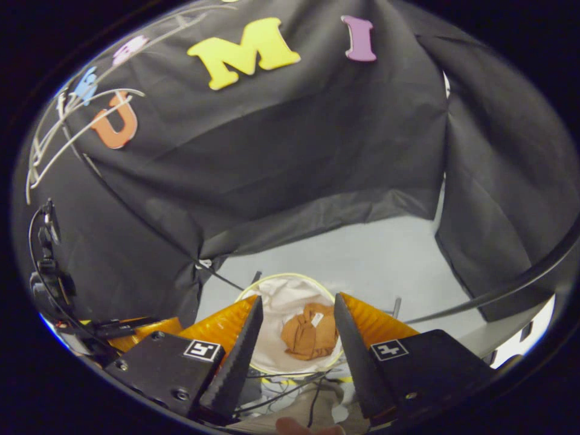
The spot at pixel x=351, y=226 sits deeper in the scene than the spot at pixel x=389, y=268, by twenty-four centimetres.
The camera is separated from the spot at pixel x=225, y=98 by fifty-four centimetres.
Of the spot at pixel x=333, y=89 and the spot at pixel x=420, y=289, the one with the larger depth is the spot at pixel x=420, y=289.
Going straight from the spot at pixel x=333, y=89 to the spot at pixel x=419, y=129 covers forty centimetres.
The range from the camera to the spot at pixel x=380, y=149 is seventy-three centimetres.
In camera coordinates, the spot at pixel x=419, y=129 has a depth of fifty-nine centimetres.
